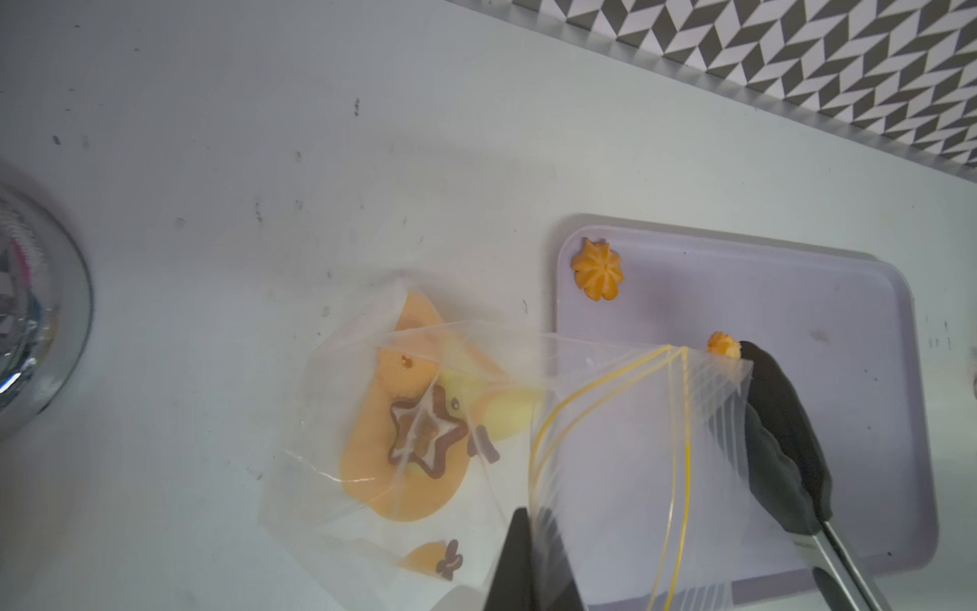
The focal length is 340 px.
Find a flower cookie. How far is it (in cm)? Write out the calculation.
Position in the image: (597, 269)
Edges: (575, 255), (619, 282)
Span in pixels = sqrt((619 - 575)^2 + (282 - 255)^2) = 52 px
Physical span: about 4.2 cm
Depth = focal length * physical span / span in pixels = 340 * 4.2 / 52 = 27.5 cm
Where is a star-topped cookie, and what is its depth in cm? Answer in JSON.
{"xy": [423, 433], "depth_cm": 21.3}
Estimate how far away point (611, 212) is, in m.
0.296
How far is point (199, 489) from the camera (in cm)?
19.9
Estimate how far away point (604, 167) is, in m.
0.302
